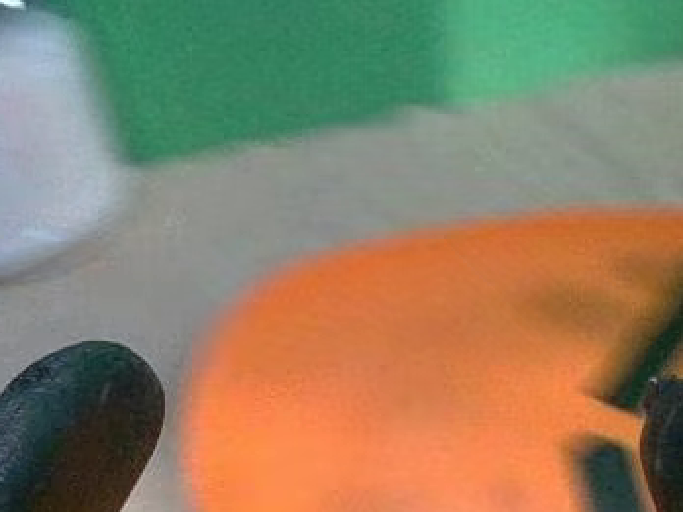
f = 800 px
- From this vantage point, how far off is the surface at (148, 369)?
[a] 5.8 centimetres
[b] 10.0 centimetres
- b
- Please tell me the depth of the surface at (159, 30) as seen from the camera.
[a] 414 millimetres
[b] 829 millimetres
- a
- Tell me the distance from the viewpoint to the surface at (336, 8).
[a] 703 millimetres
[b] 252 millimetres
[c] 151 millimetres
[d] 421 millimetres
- d
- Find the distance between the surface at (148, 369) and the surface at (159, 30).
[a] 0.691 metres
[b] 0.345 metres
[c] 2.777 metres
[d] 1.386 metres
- b
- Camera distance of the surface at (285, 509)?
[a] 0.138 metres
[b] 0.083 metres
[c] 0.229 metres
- c
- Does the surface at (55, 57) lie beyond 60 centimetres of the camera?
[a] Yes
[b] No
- b
